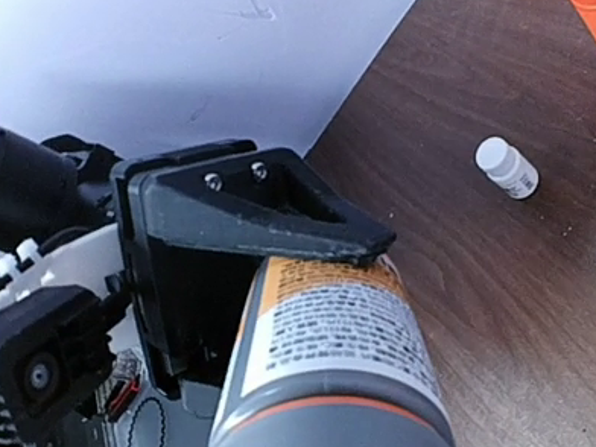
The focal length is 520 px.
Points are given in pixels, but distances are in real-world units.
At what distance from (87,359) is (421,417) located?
115 millimetres

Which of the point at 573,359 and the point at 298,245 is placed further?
the point at 573,359

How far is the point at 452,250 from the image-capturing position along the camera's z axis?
1.502ft

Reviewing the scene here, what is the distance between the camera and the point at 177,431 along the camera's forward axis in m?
0.70

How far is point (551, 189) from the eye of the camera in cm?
39.6

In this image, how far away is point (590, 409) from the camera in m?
0.30

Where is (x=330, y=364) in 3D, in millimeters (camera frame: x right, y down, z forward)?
(6, 26, 92)

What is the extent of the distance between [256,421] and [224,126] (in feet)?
2.13

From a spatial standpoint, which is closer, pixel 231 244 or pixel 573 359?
pixel 231 244

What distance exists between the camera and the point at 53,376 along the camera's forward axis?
5.55 inches

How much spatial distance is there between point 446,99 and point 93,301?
46.5cm

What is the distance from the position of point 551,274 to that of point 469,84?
0.773 feet

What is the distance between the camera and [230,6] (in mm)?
622

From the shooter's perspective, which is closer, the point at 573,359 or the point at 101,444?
the point at 573,359

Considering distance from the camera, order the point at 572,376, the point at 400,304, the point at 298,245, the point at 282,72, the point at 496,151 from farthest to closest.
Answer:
1. the point at 282,72
2. the point at 496,151
3. the point at 572,376
4. the point at 298,245
5. the point at 400,304

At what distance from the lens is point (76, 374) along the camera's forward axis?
150mm

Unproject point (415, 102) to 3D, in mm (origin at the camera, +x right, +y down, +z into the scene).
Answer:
(134, -138, 568)

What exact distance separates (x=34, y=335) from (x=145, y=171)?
2.85 inches

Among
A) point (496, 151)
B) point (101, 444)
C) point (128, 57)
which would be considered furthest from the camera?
point (101, 444)

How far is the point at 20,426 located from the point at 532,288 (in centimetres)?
36.7

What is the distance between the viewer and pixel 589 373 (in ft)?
1.04

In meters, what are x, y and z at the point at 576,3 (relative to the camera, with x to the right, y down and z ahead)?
(0.210, -0.169, 0.328)

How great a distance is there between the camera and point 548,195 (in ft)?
1.30
